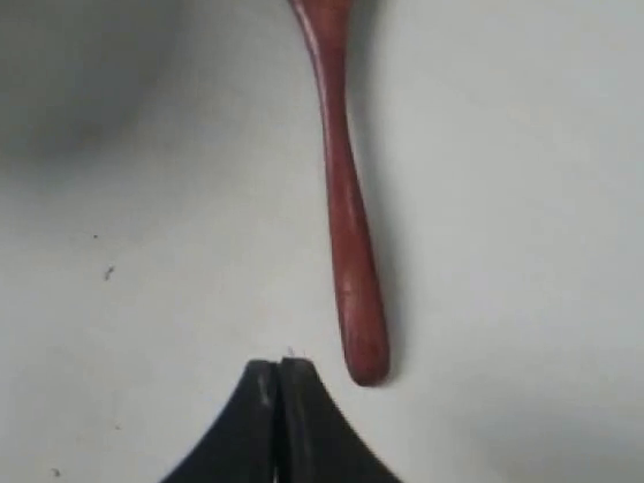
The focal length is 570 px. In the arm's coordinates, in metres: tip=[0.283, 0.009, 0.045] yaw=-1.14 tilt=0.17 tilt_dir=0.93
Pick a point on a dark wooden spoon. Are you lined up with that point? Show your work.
Dark wooden spoon: at (323, 15)
Spot straight below the gripper: (295, 306)
Offset right in the image ≈ 0.006 m
Offset up in the image ≈ 0.087 m
Image right, in the arm's axes = (cos(yaw), sin(yaw)) = (cos(-1.14), sin(-1.14)) = (0.418, -0.909)
Image up, in the arm's axes = (-sin(yaw), cos(yaw)) = (0.909, 0.418)
Move = offset right · image right + offset up · image up = 0.006 · (0.418, -0.909) + 0.087 · (0.909, 0.418) = (0.082, 0.031) m
New position = tip + move = (0.283, 0.009) + (0.082, 0.031) = (0.365, 0.040) m
Length of the move = √(0.082² + 0.031²) = 0.088 m
Lined up (within 0.02 m)? 0.088 ≥ 0.02, so no
